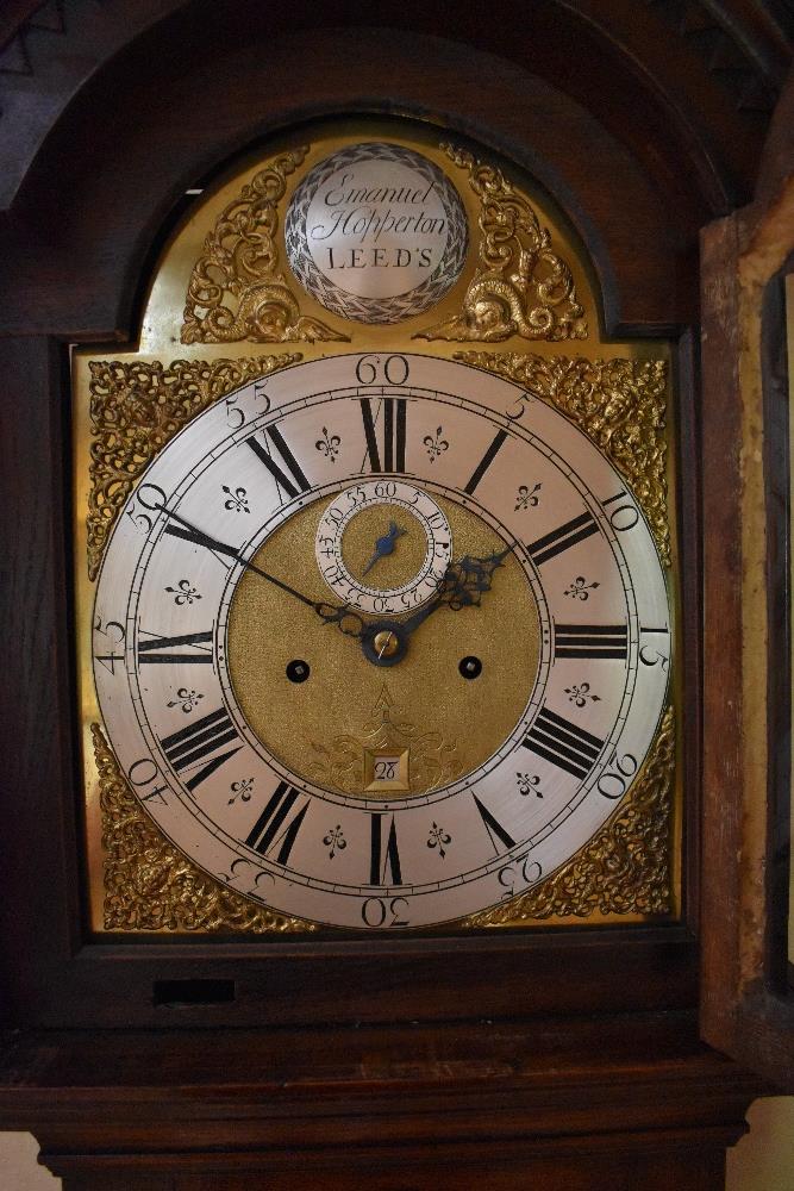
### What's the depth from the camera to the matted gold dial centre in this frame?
About 66.2 cm from the camera.

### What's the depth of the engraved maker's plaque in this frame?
It's 65.5 cm away.

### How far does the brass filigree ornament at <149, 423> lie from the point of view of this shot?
It's about 65.9 cm away.

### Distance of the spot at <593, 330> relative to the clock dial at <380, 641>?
Somewhere around 19.0 cm.

